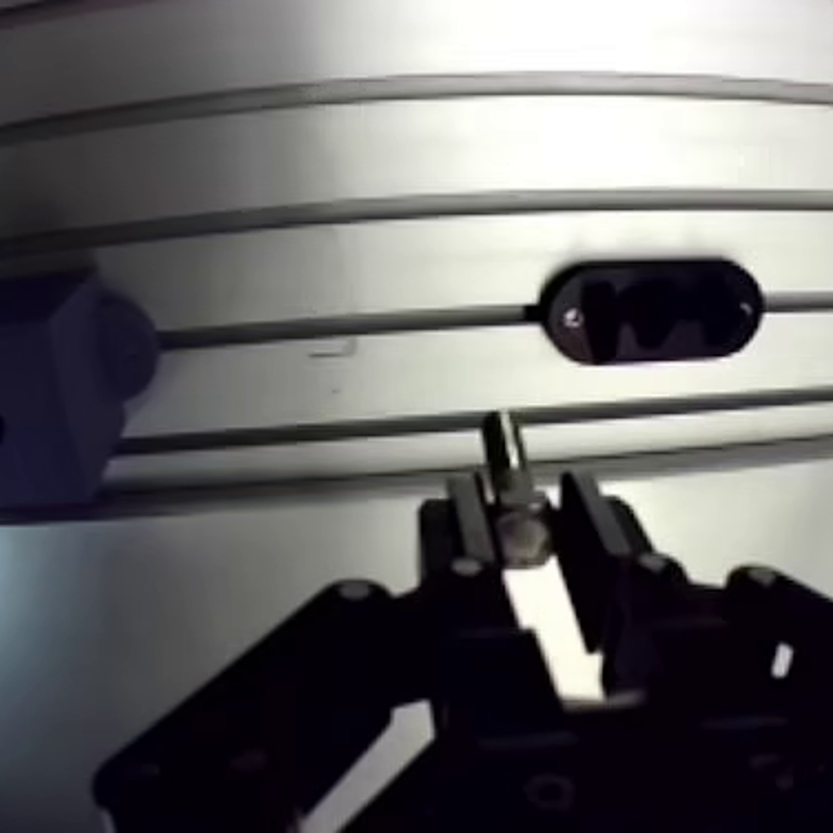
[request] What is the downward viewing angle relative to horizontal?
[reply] 65°.
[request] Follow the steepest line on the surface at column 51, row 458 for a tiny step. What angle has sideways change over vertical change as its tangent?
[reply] 89°.
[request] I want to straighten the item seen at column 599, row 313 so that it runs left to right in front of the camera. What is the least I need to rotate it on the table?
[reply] 2°.
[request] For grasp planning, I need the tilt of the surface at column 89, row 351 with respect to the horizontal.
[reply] 87°.
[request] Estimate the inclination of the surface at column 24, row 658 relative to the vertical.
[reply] 90°.
